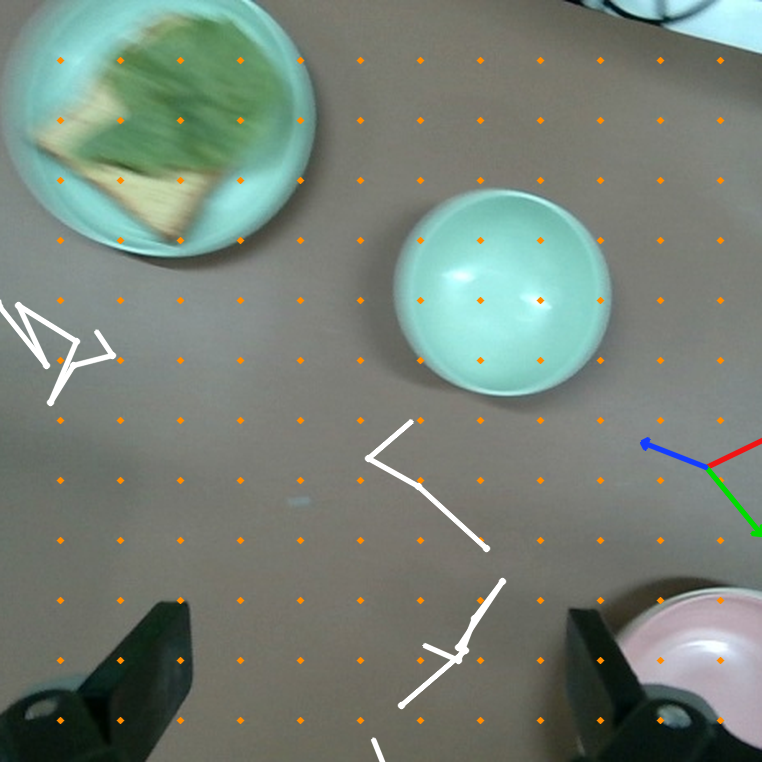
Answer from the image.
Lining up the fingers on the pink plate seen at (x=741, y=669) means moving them 24.1 cm to the right and 15.5 cm down.
